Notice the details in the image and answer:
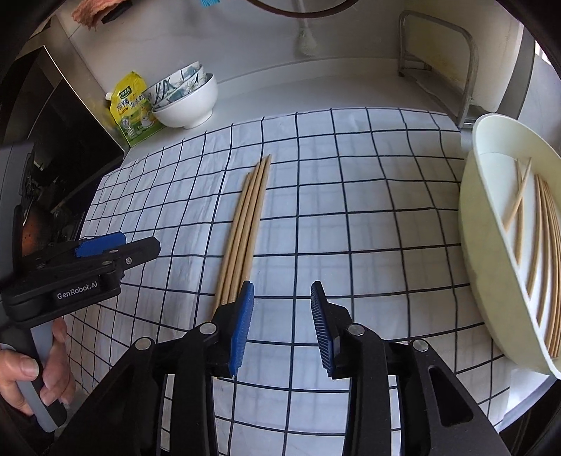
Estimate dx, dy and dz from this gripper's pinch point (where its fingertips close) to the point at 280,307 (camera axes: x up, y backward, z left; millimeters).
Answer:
(-20, -44, 2)

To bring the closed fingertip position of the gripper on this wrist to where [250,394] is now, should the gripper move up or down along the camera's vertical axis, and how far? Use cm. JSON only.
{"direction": "down", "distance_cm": 9.2}

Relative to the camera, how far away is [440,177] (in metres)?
0.19

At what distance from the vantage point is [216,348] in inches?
2.76

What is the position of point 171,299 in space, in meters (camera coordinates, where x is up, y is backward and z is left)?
(-0.063, -0.199, 0.115)

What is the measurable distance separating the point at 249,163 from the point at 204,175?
0.07 metres

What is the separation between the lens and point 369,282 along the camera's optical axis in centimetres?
16.4

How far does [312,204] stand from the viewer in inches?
8.28

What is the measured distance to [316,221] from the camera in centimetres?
20.1

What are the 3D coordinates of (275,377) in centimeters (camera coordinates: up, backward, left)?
(-11.1, -14.7, 0.5)

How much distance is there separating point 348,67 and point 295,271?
42.1cm

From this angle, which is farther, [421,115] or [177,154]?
[177,154]

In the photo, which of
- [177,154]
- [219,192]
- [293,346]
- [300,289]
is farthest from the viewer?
[177,154]

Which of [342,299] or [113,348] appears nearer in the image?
[342,299]

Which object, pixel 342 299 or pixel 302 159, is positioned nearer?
pixel 342 299

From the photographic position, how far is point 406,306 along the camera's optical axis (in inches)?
5.78

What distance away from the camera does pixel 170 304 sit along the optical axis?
0.20 metres

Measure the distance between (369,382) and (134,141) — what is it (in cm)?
60.9

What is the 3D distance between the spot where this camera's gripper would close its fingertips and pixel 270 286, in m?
0.06

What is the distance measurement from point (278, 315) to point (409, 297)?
0.11 m

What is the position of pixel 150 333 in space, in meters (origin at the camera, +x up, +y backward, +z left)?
(-0.102, -0.186, 0.143)

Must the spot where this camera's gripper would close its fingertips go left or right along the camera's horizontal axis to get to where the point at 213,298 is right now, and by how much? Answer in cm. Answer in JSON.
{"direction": "left", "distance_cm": 6.5}

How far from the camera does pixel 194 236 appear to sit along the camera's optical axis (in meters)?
0.23

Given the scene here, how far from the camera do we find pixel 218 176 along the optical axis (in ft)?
0.85

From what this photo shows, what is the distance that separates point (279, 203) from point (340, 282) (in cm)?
10.1

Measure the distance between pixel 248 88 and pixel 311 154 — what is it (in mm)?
274

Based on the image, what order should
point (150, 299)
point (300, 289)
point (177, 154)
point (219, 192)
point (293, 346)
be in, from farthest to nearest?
1. point (177, 154)
2. point (219, 192)
3. point (150, 299)
4. point (300, 289)
5. point (293, 346)
